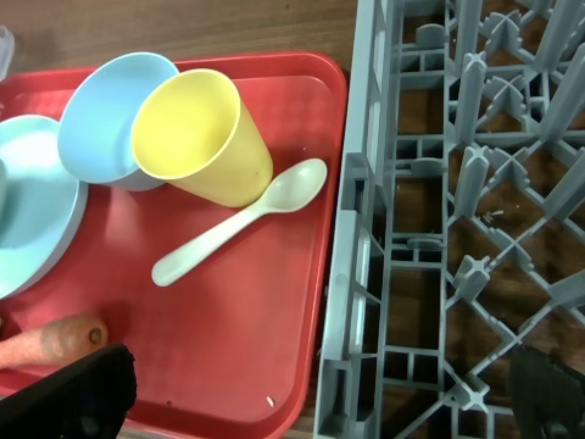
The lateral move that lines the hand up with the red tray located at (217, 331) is 0.075 m to the left.
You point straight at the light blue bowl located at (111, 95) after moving 0.186 m to the left and 0.026 m up.
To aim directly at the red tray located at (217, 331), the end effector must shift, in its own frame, down.
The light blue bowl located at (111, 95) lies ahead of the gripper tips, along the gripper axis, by 0.287 m.
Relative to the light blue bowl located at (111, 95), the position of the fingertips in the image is lower.
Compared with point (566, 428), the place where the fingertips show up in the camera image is higher.
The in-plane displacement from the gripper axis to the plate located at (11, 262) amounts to 0.281 m to the left and 0.112 m down.
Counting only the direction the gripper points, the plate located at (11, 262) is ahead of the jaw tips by 0.231 m.
